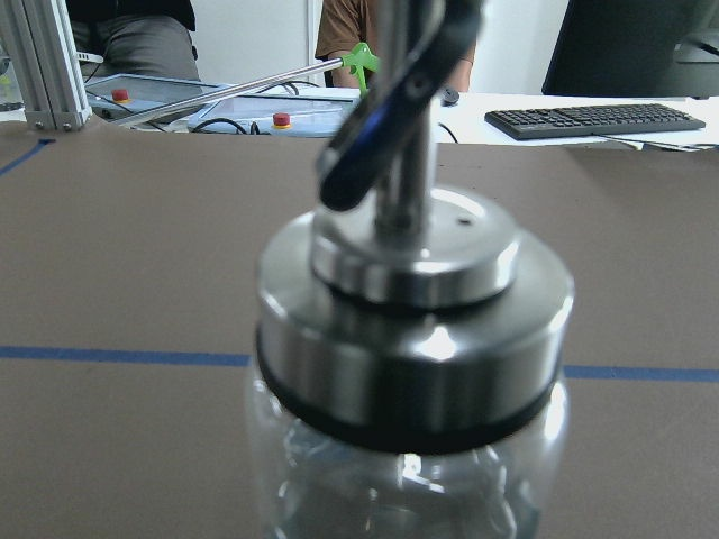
Give the 3D distance separating pixel column 451, row 372 and pixel column 167, row 120. (Unit: millimeters)
Answer:
I'd say 998 millimetres.
What's the camera's distance to pixel column 303, row 194? (Unit: millimeters)
Answer:
Its depth is about 501 millimetres.
How far does pixel column 167, row 120 lie from the point of view of this shot? (Unit: millimeters)
Answer:
Estimated at 953 millimetres.
What depth would a depth sensor at the camera report for pixel column 101, row 496? (Unit: millimeters)
Answer:
Roughly 225 millimetres.
distance from pixel column 101, row 496 to pixel column 471, row 175? (Unit: millimeters)
Answer:
I get 454 millimetres.
pixel column 471, row 175 or pixel column 407, row 453 nearer to camera
Answer:
Pixel column 407, row 453, I think.
